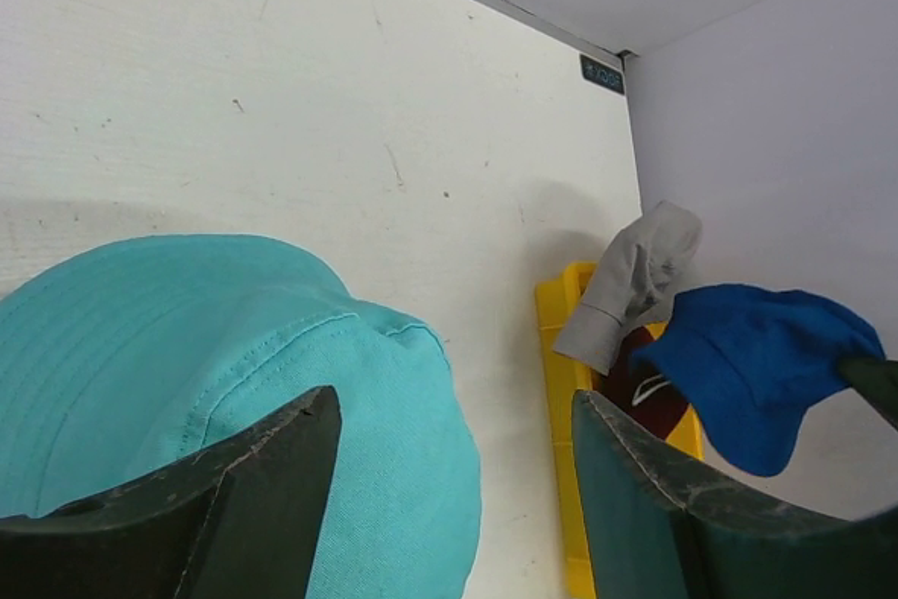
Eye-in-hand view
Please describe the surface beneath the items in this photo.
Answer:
It is a flat, off-white surface with small dark marks and scratches.
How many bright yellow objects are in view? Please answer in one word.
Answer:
One
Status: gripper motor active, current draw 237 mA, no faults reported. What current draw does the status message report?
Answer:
237 mA
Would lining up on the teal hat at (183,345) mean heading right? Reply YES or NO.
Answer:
NO
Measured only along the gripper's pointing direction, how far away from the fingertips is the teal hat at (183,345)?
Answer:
5.7 centimeters or so.
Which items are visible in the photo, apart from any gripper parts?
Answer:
Teal hat, blue hat, grey fabric item, yellow container
